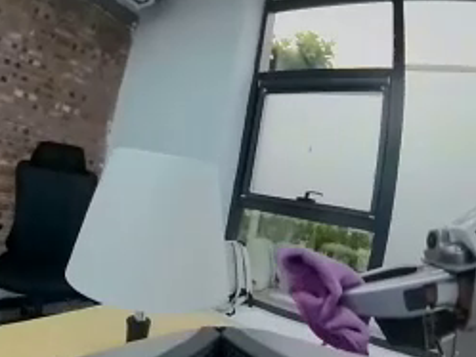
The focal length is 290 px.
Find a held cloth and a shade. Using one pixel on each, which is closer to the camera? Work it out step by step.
Held cloth: at (322, 293), depth ≈ 22.0 cm
Shade: at (150, 231), depth ≈ 30.5 cm
Comparison: 22.0 < 30.5
Closer to the camera: held cloth
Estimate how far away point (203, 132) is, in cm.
184.0
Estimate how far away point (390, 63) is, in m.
1.49
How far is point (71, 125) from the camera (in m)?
2.03
